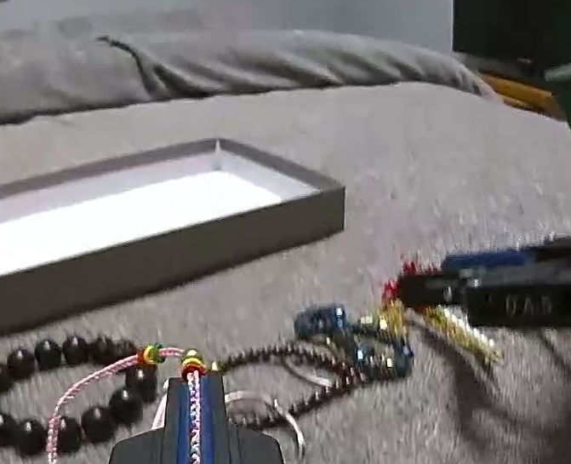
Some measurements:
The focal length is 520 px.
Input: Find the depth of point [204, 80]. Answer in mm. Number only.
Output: 910
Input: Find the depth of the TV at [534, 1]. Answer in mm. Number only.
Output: 1477
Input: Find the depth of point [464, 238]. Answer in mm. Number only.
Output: 377
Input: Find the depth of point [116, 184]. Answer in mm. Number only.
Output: 468
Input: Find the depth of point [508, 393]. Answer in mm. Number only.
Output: 243
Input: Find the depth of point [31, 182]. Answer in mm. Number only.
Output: 421
